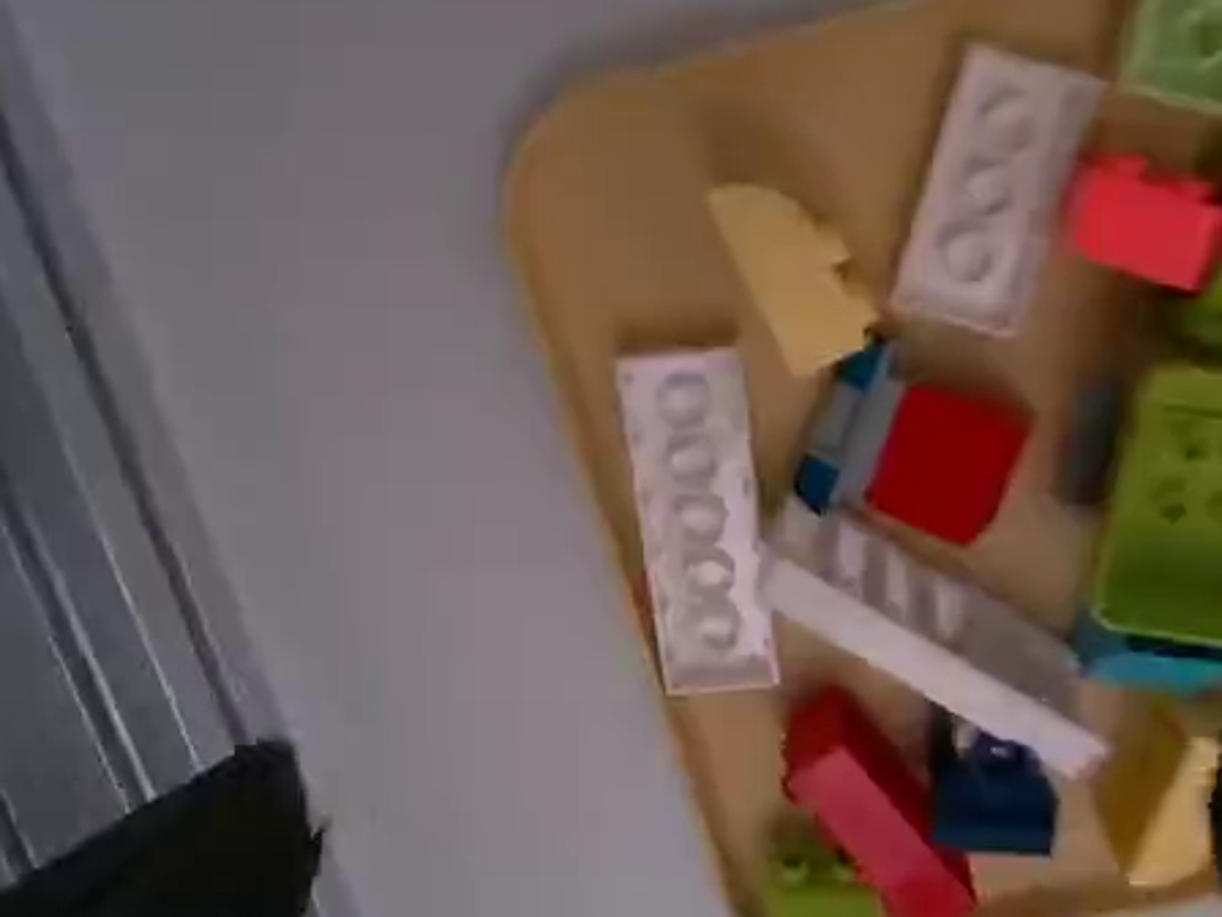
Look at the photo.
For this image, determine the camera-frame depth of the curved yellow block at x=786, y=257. About 254 mm.
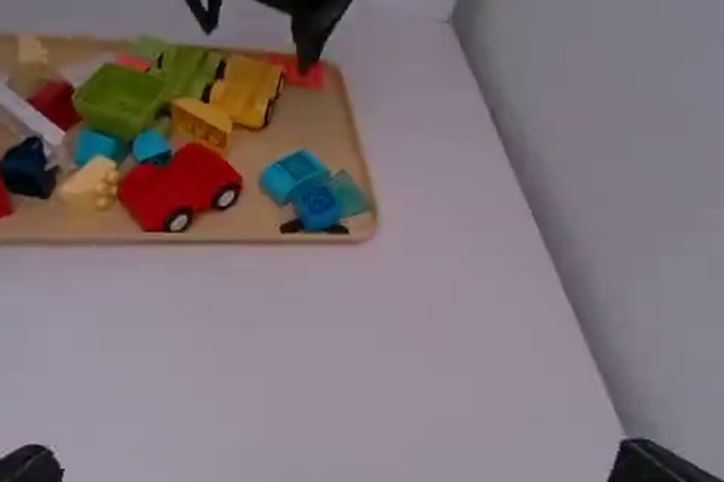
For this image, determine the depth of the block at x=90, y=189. About 454 mm.
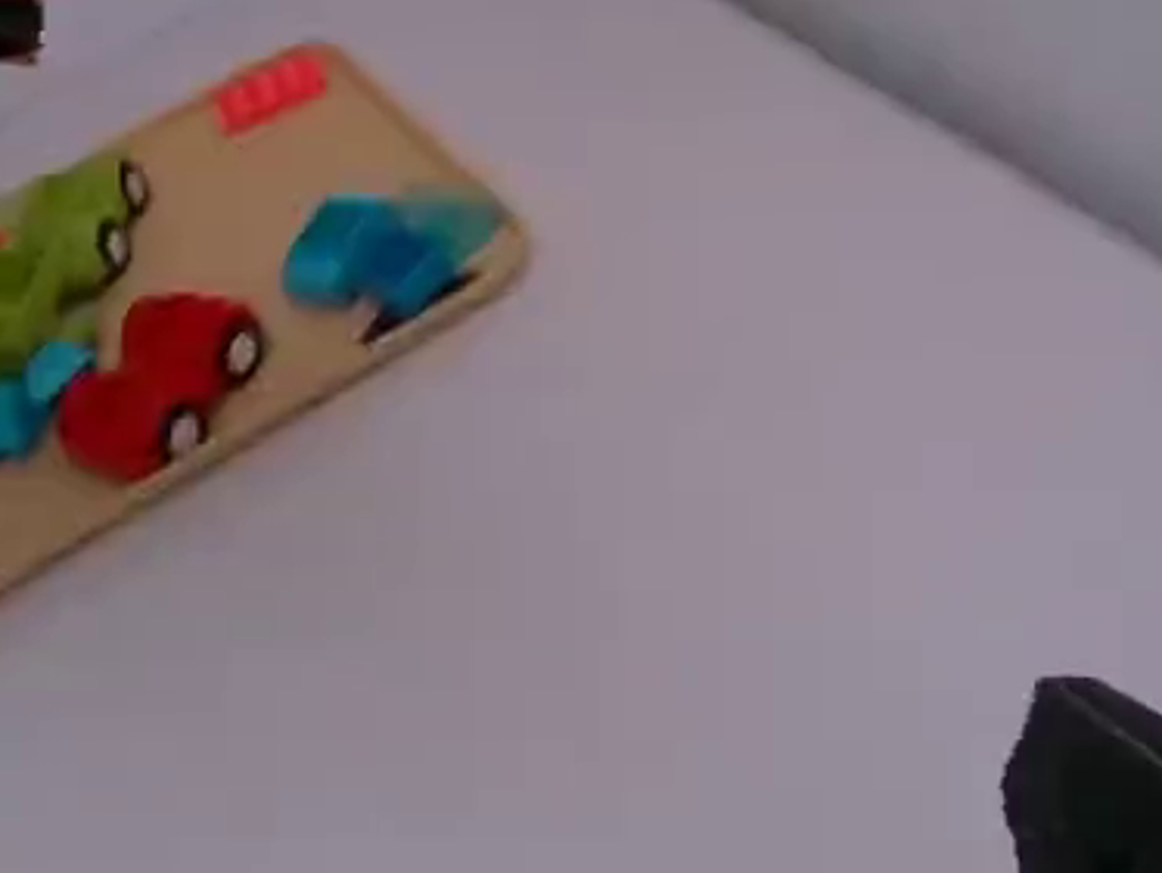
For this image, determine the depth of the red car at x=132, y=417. About 504 mm.
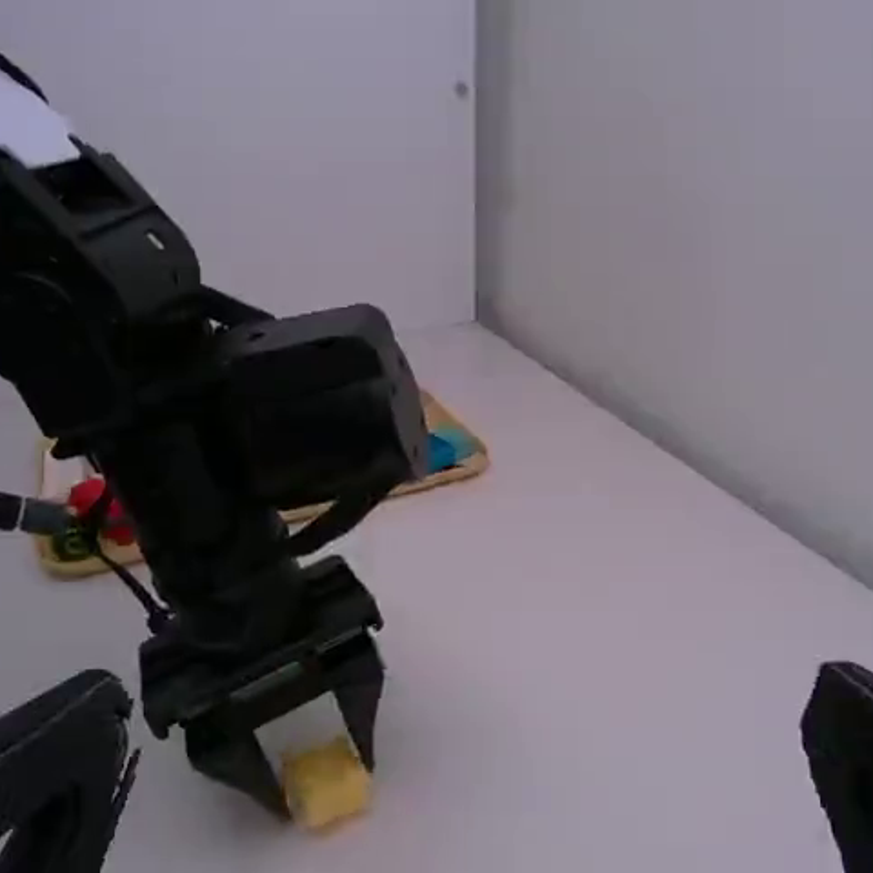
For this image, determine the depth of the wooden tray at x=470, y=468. About 648 mm.
